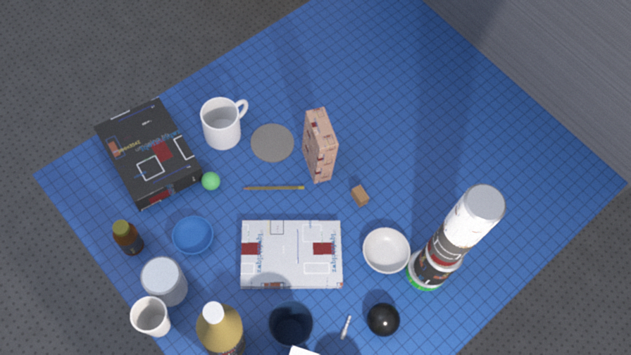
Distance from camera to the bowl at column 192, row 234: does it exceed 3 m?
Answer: no
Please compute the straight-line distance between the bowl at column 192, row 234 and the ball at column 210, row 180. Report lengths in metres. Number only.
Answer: 0.12
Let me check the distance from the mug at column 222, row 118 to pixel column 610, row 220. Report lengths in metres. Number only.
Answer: 1.57
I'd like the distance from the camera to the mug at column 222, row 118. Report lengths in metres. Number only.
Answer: 1.35
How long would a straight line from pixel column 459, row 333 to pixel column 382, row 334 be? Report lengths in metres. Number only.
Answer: 0.17
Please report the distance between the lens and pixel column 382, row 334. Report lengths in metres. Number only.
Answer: 1.13
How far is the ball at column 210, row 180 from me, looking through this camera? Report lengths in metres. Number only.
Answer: 1.25
